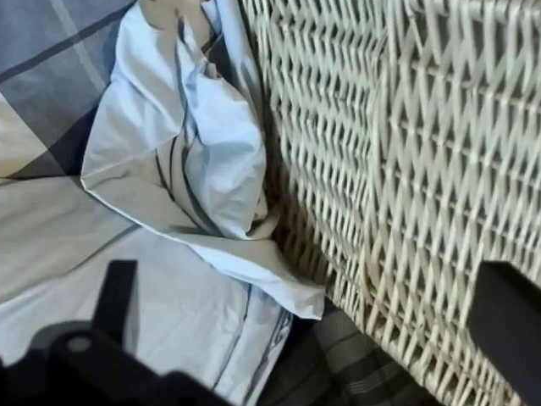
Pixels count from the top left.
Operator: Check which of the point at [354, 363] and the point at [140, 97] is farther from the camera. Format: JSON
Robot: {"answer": "point at [354, 363]"}
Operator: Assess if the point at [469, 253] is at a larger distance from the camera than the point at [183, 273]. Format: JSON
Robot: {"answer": false}
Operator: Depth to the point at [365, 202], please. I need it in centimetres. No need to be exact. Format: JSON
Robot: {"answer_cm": 54}
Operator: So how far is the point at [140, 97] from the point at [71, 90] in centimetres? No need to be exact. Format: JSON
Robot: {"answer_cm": 6}
